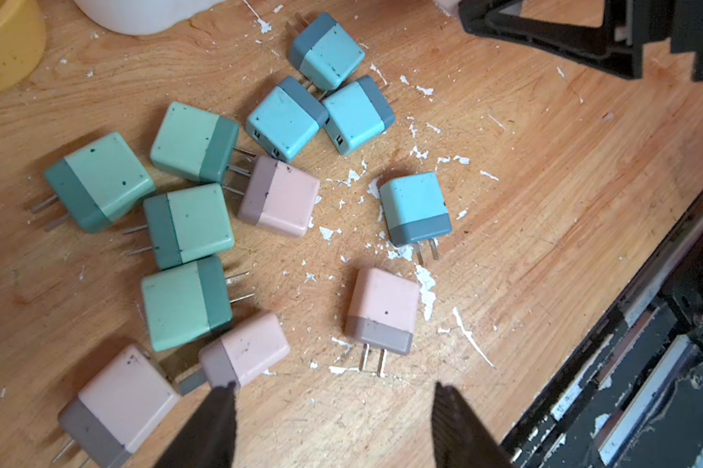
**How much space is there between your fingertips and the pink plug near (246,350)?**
about 0.130 m

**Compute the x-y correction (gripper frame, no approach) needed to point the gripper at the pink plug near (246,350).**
left 0.045 m; down 0.084 m

